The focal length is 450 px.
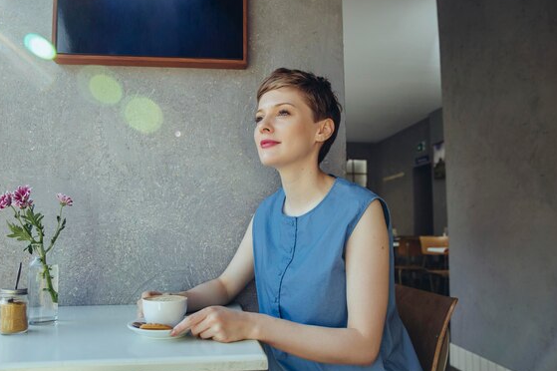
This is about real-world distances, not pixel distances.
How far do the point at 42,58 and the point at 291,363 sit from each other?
1.34 meters

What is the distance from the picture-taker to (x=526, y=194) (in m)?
2.97

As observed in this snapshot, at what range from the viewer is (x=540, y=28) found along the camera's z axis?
2.88 metres

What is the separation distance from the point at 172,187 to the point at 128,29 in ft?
1.90

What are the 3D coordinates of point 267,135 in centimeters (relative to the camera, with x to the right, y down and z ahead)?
(-3, -14, 127)

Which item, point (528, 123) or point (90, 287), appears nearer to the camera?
point (90, 287)

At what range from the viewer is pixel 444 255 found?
6527 mm

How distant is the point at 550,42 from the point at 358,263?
2.49m

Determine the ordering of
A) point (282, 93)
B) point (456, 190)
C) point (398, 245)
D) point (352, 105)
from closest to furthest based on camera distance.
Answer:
point (282, 93) < point (456, 190) < point (398, 245) < point (352, 105)

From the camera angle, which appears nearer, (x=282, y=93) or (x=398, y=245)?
(x=282, y=93)

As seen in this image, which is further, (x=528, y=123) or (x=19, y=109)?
(x=528, y=123)

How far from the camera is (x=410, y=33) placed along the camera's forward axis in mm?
5307

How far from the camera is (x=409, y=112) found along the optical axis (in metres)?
9.46

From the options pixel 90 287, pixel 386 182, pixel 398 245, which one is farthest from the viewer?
pixel 386 182

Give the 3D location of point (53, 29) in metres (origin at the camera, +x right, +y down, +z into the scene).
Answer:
(-0.79, -0.54, 1.55)

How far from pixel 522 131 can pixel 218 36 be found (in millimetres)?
2319

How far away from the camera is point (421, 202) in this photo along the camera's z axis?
10656mm

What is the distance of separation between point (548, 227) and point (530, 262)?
0.90 feet

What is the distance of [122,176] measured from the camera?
1598 millimetres

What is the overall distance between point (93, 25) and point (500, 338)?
3.16 meters

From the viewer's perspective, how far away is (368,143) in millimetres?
13072

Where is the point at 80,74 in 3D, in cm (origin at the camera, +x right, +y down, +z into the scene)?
(-72, -40, 160)

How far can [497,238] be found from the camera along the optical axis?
3.25 m
